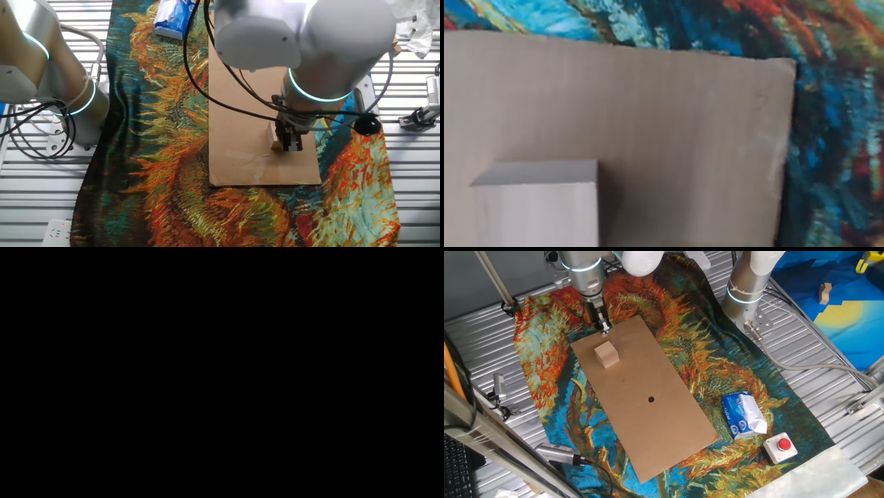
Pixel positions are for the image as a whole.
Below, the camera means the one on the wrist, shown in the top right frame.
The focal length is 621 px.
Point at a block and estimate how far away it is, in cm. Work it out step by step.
Pixel: (536, 232)
Edge pixels: (475, 239), (597, 236)
Apparent span = sqrt((597 - 475)^2 + (239 - 236)^2) = 122 px
True span: about 5.7 cm
Depth = focal length * true span / apparent span = 621 * 5.7 / 122 = 29.0 cm
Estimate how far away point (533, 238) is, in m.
0.291
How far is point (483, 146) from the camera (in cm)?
34.4
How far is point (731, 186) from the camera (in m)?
0.352
